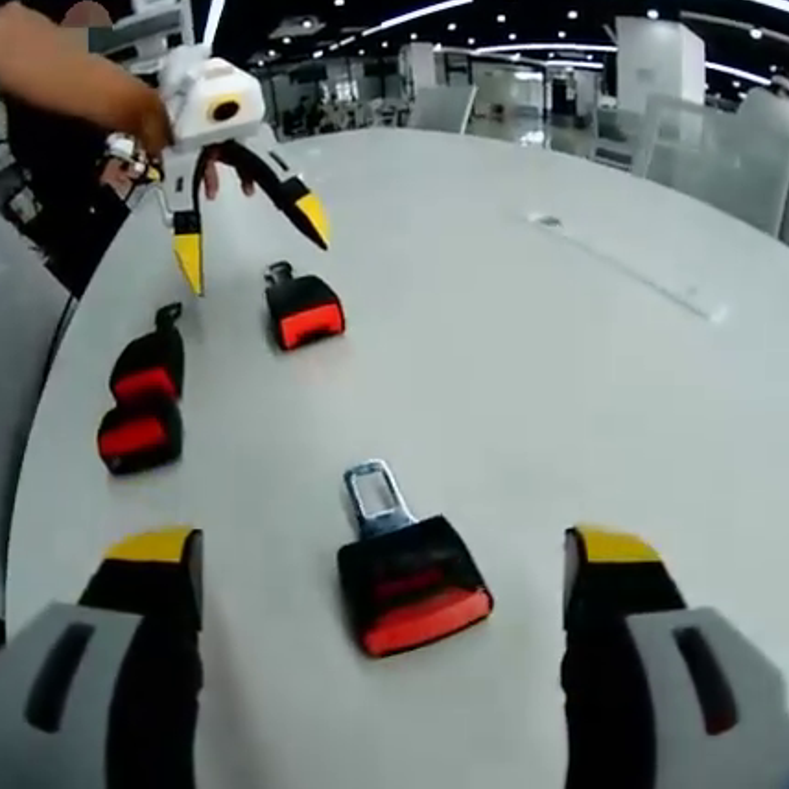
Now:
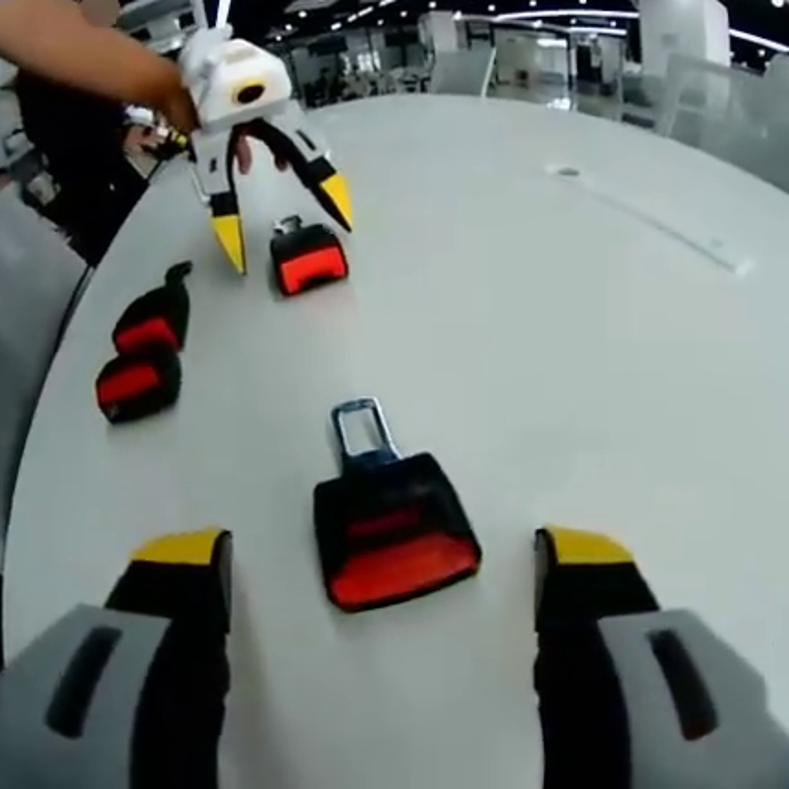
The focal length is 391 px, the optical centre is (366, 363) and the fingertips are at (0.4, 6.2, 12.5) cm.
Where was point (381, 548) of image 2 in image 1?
[405, 605]
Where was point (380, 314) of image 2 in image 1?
[378, 371]
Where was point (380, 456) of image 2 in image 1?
[394, 518]
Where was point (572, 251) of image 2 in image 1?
[554, 304]
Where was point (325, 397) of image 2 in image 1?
[333, 458]
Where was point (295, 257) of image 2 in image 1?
[295, 312]
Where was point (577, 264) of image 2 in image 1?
[560, 318]
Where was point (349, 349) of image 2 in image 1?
[350, 406]
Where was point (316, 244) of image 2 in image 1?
[314, 299]
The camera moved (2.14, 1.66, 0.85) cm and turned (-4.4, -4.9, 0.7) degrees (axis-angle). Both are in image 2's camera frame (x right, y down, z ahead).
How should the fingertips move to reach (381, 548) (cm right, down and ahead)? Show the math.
Match in image 1: (405, 605)
Lens distortion: too large to triangulate
Depth ~ 11.2 cm
Right of the camera ~ 0.5 cm
Down from the camera ~ 5.8 cm
From the fingertips = (right, down, depth) - fingertips = (0.5, 5.8, 11.2) - (0.4, 6.2, 12.5) = (0.1, -0.4, -1.3) cm
Between the fingers? yes
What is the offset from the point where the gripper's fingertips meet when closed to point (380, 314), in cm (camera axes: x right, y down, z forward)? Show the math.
Match in image 1: (378, 371)
Lens distortion: small
Without the rotation = (378, 371) rotated by (4.4, 4.9, -0.7) degrees = (412, 341)
Shift in x = 412 - 380 = 32 px
Pixels from centre = 412 - 366 = 46 px
Depth = (focal length * move right - pixels from centre * move ahead) / shift = (391 * 2.14 - 46 * 0.85) / 32 = (836.74 - 39.1) / 32 = 797.64 / 32 = 24.9 cm
Right of the camera = (x - centre x) * depth / focal length = (380 - 366) * 24.9 / 391 = 0.9 cm
Down from the camera = (y - centre y) * depth / focal length = (314 - 363) * 24.9 / 391 = -3.1 cm
From the fingertips = (right, down, depth) - fingertips = (0.9, -3.1, 24.9) - (0.4, 6.2, 12.5) = (0.5, -9.3, 12.4) cm
Between the fingers? no
